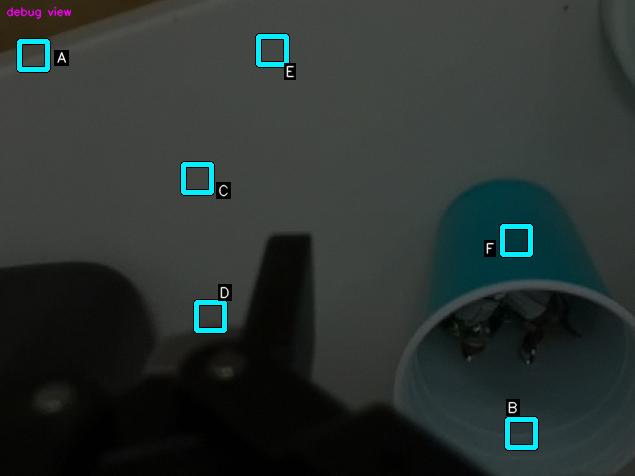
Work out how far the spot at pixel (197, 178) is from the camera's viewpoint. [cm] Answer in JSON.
{"value_cm": 45.3}
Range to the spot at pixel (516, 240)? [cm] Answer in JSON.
{"value_cm": 36.9}
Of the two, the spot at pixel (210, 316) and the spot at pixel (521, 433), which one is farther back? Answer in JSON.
{"value": "spot at pixel (210, 316)"}
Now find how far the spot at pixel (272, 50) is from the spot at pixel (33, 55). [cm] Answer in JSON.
{"value_cm": 10.8}
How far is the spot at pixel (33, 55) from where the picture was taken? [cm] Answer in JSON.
{"value_cm": 43.5}
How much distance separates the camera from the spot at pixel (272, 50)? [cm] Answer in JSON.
{"value_cm": 41.8}
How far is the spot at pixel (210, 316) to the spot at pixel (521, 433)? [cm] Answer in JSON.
{"value_cm": 16.5}
